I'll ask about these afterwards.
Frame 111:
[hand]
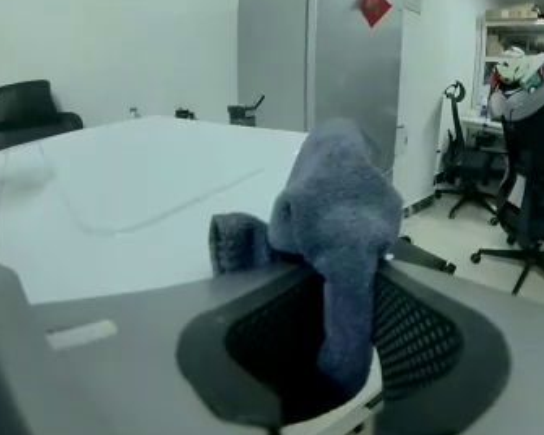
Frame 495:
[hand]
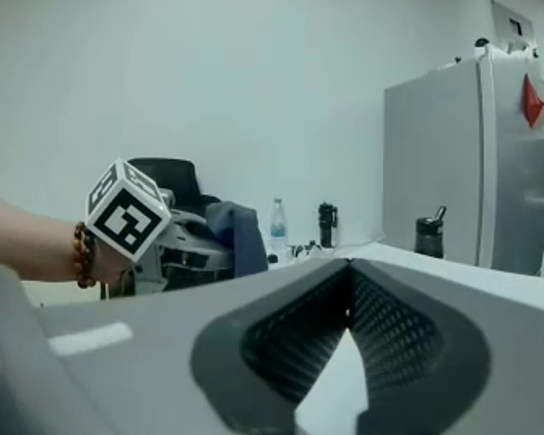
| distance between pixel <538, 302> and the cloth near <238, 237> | 14 in |
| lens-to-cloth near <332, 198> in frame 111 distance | 4 in |
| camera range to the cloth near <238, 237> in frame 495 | 13 in |
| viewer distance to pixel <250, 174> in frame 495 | 43 in |
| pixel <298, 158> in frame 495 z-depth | 43 in |
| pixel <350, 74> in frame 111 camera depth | 26 in |
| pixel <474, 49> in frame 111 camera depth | 63 in |
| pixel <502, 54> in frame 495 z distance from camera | 16 in |
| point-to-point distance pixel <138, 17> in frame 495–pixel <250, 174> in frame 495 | 37 in |
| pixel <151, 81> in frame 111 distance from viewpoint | 39 in |
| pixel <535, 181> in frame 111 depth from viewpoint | 28 in |
